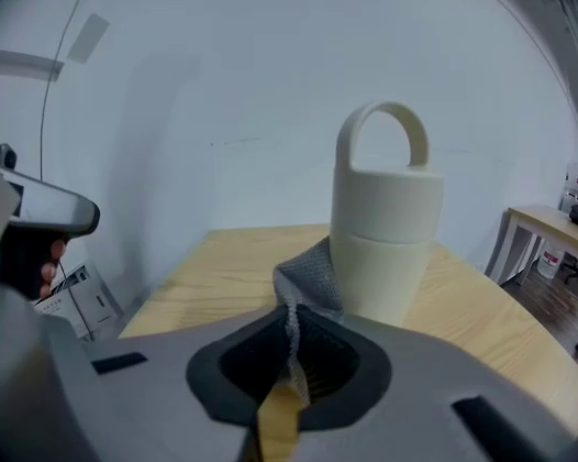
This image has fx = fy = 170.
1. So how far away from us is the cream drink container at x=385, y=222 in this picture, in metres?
0.061
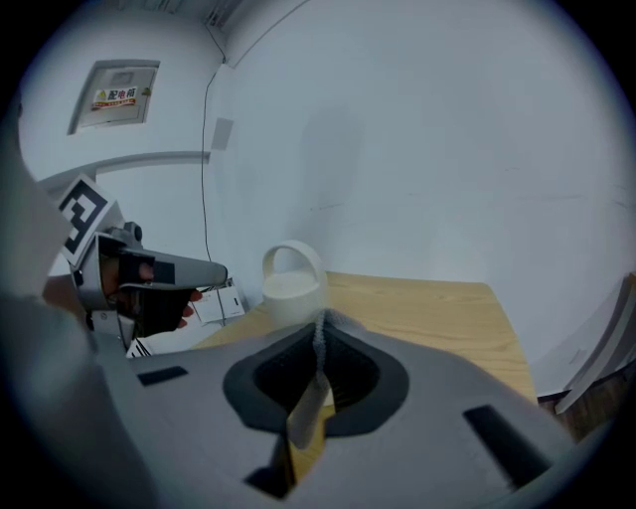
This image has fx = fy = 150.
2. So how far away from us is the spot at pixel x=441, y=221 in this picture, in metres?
0.307
